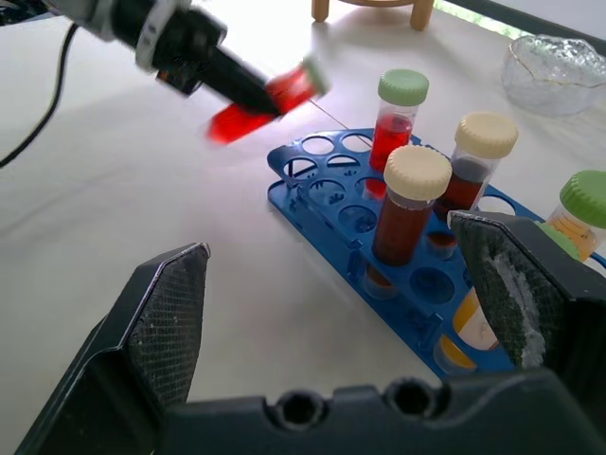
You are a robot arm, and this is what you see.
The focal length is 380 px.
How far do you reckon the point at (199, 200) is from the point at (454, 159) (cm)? 21.7
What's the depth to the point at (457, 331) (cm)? 20.2
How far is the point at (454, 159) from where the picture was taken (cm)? 23.1
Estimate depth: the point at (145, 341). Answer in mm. 65
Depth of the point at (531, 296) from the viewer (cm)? 6.6
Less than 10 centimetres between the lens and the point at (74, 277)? no
